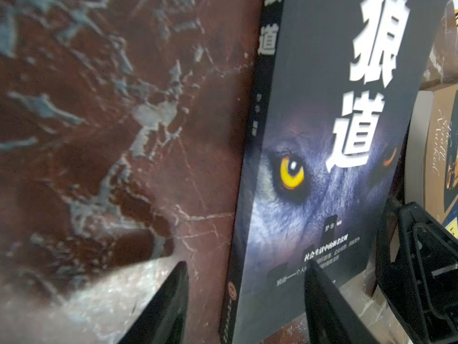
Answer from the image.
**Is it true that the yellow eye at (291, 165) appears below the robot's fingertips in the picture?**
No.

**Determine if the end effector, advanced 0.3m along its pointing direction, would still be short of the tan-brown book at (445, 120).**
No

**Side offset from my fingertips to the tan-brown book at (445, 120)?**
20.6cm right to line up with the tan-brown book at (445, 120).

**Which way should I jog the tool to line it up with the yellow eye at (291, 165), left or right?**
Should be right.

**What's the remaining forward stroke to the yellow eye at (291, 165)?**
Around 3.1cm to go.

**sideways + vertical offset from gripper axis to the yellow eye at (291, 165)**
The alignment correction needed for the yellow eye at (291, 165) in the tool frame is 2.2cm right and 2.8cm up.

